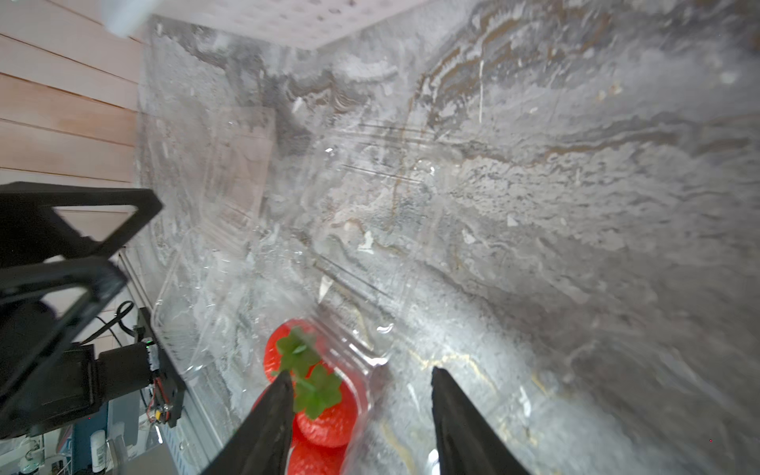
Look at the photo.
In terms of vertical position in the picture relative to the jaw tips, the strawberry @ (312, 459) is further down.
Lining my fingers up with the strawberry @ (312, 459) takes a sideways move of 3.0 cm to the left.
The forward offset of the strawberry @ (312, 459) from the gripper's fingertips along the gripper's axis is 1.9 cm.
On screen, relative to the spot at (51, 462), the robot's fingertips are higher.
